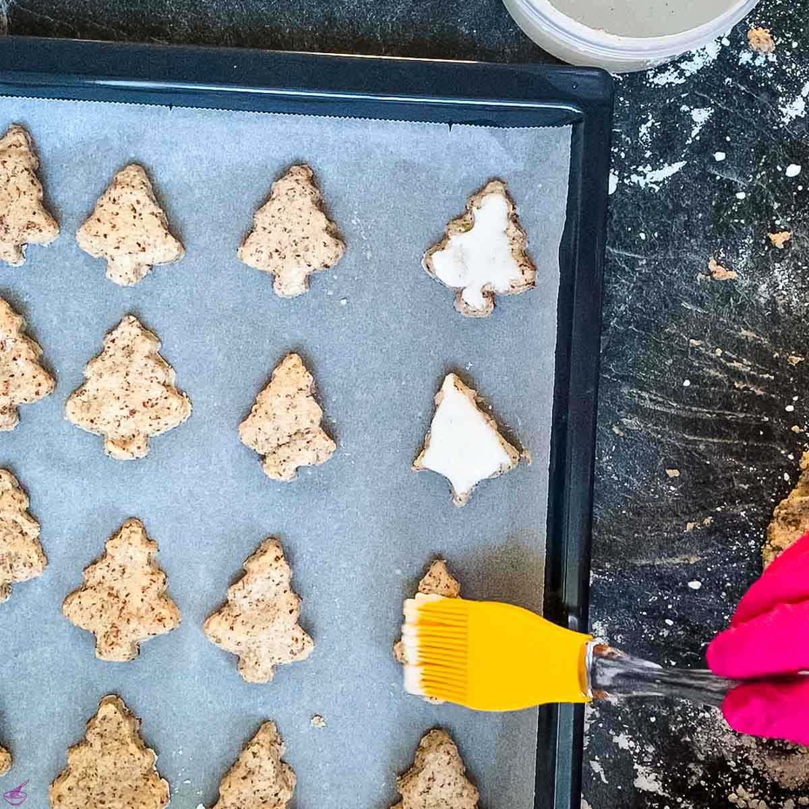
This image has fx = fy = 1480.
How far is the yellow silicone pastry brush at (526, 659) from where the picture was taken?
a: 1.006 metres b: 0.586 metres
b
Looking at the picture, what's the actual width of the yellow silicone pastry brush at (526, 659)?
a: 0.083 metres b: 0.183 metres c: 0.017 metres d: 0.038 metres
d
